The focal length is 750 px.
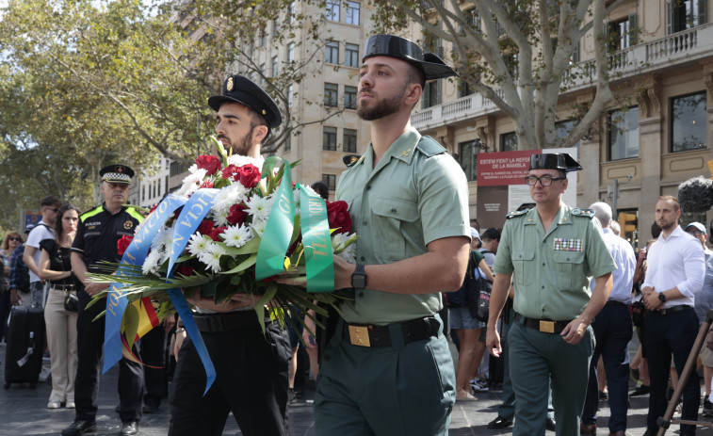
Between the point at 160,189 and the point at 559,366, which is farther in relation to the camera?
the point at 160,189

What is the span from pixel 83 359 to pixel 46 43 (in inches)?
969

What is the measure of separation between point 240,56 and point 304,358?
125 ft

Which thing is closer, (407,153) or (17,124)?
(407,153)

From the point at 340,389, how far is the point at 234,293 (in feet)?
1.84

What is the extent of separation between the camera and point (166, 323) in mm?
7734

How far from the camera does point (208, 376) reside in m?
2.94

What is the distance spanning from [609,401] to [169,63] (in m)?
21.5

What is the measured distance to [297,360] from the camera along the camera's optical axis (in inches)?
338

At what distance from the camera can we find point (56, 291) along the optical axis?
7.98 metres

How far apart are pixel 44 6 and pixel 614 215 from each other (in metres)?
21.7

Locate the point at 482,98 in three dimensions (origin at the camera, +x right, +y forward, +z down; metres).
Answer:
(5.29, 31.47, -5.02)

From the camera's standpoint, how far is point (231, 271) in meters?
2.54

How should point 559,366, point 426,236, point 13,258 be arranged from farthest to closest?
point 13,258 > point 559,366 > point 426,236

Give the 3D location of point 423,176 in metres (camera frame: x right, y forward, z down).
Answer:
(0.24, 2.73, -0.15)

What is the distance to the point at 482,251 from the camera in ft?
31.4

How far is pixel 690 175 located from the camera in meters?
23.4

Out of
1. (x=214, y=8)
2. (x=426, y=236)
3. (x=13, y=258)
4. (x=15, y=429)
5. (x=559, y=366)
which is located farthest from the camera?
(x=214, y=8)

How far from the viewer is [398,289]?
258cm

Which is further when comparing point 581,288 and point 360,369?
point 581,288

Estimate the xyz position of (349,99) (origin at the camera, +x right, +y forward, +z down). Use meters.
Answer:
(-0.41, 47.19, -7.46)

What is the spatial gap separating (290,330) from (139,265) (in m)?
5.45

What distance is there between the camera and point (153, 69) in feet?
80.3
